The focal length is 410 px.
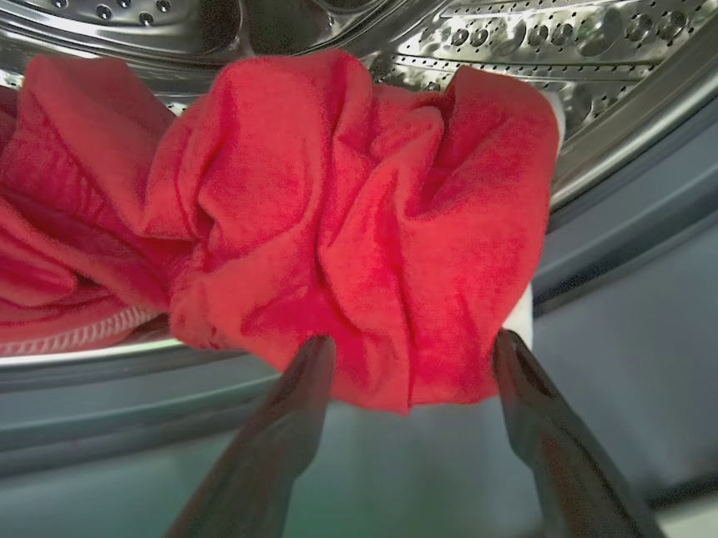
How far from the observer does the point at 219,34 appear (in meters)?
0.320

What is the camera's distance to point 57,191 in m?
0.121

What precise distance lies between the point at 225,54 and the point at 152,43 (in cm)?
5.0

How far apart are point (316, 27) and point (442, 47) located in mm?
102

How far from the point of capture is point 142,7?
303mm

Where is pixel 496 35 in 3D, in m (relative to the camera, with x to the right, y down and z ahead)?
(0.088, -0.151, 0.252)

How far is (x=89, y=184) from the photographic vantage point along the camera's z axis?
11.8cm

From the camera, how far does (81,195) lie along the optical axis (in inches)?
4.71

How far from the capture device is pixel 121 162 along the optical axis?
112 millimetres

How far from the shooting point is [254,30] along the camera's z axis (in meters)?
0.320

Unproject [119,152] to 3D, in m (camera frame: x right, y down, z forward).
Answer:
(-0.060, -0.030, 0.113)

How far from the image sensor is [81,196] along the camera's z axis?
120mm

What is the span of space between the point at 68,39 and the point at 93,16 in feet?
0.081
